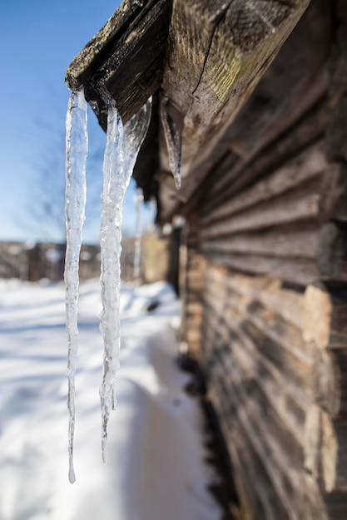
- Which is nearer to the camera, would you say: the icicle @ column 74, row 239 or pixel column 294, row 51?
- the icicle @ column 74, row 239
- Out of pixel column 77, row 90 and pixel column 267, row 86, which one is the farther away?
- pixel column 267, row 86
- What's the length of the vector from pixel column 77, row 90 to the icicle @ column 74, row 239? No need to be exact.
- 0.21 metres
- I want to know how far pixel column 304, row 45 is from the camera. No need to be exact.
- 0.68 metres
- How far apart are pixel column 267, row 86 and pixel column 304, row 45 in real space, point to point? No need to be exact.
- 0.10 metres
